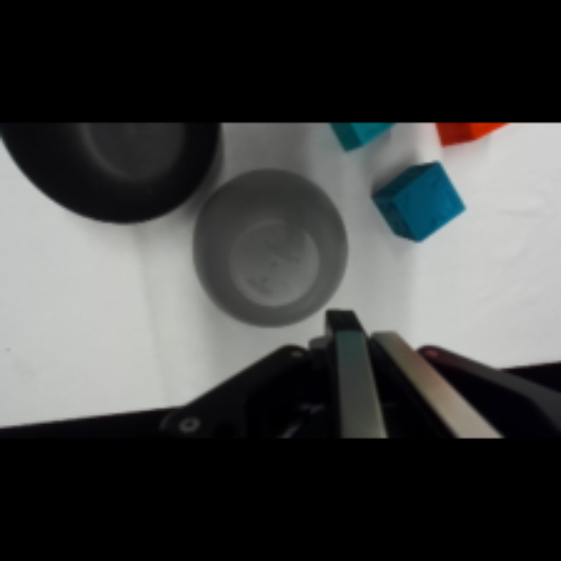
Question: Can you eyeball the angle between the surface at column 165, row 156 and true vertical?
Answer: About 89°.

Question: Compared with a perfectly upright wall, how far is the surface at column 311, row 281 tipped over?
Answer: About 74°.

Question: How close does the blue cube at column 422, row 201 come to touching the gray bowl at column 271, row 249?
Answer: About 0.04 meters.

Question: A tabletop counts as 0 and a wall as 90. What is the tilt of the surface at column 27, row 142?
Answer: About 66°.

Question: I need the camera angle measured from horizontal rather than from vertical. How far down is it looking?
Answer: About 75°.

